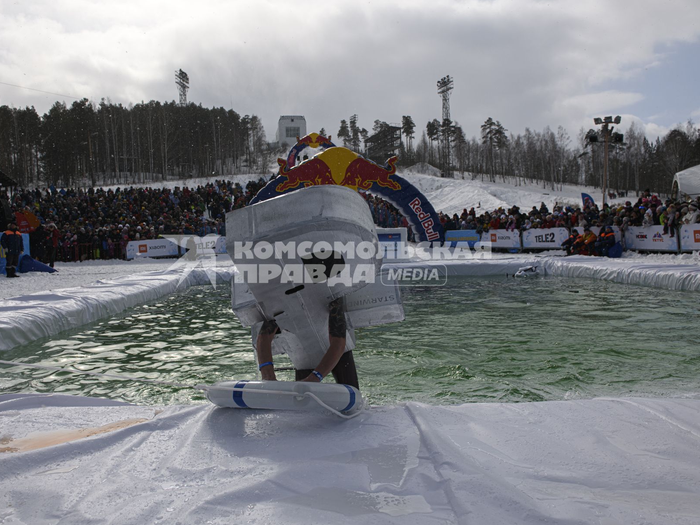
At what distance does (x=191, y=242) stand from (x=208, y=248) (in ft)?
2.38

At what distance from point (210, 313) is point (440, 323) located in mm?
3763

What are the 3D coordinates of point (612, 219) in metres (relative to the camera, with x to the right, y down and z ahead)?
(8.70, -1.44, 15.90)

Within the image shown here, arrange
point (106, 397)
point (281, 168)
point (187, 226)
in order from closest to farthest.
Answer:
point (106, 397) → point (281, 168) → point (187, 226)

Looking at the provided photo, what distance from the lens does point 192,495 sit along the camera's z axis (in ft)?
5.50

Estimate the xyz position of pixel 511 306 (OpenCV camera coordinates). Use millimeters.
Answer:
(2819, 766, 8274)

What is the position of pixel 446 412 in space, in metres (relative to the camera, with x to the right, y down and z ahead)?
(0.52, 0.81, 2.53)

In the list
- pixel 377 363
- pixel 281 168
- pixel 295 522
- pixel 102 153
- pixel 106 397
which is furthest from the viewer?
pixel 102 153

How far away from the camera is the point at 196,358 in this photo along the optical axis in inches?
195

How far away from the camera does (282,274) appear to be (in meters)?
2.63

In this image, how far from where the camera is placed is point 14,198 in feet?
78.6

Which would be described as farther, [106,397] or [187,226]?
[187,226]

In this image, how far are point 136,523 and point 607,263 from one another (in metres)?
13.1

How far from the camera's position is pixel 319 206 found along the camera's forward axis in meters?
2.59

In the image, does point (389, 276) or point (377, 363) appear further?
point (377, 363)

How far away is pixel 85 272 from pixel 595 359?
1316 cm

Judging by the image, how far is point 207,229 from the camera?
21.1 m

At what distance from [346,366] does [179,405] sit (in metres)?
1.02

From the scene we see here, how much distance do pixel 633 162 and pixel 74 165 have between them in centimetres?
6958

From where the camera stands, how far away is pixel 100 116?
166 feet

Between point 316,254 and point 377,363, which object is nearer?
point 316,254

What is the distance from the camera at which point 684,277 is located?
9399 millimetres

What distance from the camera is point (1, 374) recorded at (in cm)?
416
